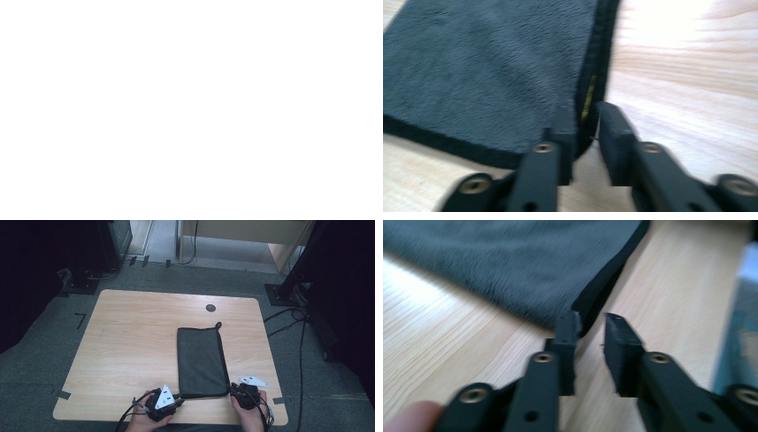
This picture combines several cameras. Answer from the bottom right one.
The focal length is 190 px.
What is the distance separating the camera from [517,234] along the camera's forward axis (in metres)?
0.18

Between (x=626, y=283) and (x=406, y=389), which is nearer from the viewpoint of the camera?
(x=406, y=389)

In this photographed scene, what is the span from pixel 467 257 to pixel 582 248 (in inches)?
3.89

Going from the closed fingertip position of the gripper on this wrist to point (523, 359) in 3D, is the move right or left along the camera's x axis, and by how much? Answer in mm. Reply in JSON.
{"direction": "left", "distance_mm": 39}

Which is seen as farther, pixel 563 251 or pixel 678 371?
pixel 563 251

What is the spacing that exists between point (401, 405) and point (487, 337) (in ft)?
0.18

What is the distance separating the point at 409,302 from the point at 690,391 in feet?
0.59

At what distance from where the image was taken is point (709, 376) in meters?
0.12

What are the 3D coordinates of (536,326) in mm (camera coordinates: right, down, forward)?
(-24, 0, 133)

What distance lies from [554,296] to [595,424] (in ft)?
0.28

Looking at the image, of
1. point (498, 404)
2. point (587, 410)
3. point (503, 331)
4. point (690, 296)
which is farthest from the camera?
point (690, 296)

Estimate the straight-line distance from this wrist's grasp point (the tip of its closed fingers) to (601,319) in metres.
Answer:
0.02

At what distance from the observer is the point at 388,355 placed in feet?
0.39

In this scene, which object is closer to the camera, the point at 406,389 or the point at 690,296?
the point at 406,389

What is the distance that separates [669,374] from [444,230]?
0.22 meters

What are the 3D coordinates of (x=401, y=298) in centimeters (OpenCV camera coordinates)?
(-12.6, -2.0, 14.3)

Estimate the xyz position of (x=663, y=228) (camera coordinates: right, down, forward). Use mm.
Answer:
(101, -106, 206)

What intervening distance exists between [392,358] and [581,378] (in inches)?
4.62

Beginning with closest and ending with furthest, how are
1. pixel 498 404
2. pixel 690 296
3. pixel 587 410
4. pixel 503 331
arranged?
pixel 498 404 < pixel 587 410 < pixel 503 331 < pixel 690 296

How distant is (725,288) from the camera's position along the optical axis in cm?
16.0

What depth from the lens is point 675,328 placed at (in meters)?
0.14

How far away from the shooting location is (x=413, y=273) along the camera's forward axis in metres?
0.16

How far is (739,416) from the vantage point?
0.05 meters

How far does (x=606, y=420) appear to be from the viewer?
0.10 meters

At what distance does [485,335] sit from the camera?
12.9 cm

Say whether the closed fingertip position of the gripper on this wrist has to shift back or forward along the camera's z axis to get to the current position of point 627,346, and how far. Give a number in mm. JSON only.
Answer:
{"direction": "back", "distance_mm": 39}

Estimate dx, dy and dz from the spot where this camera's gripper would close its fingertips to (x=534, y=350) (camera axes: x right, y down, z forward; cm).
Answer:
(-3.3, 0.9, 1.0)
